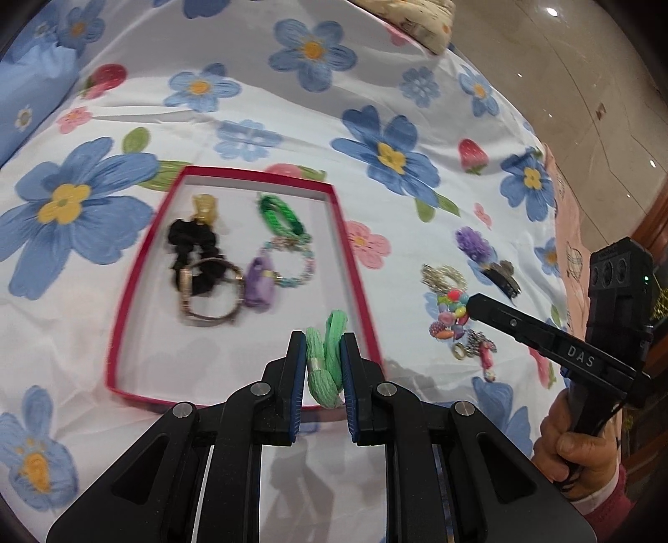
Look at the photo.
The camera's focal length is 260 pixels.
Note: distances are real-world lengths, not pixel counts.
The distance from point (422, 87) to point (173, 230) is 61.5 centimetres.
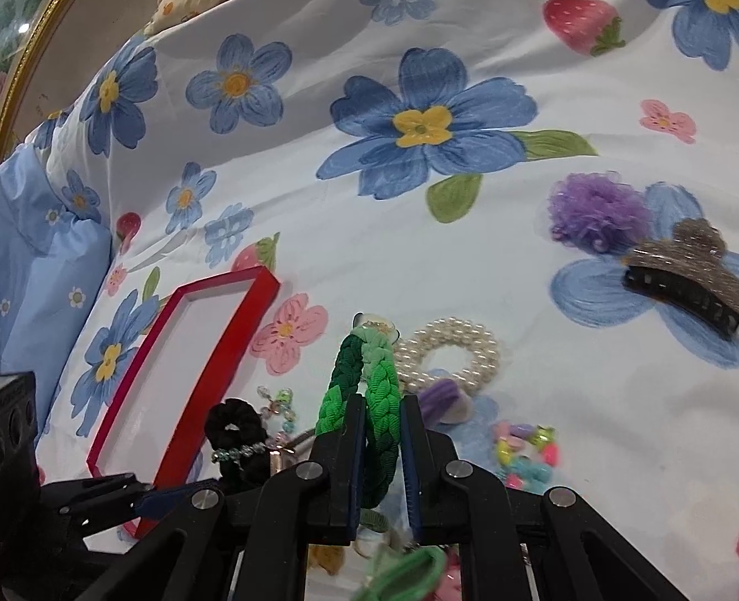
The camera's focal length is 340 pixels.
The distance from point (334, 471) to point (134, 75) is 67.9 centimetres.
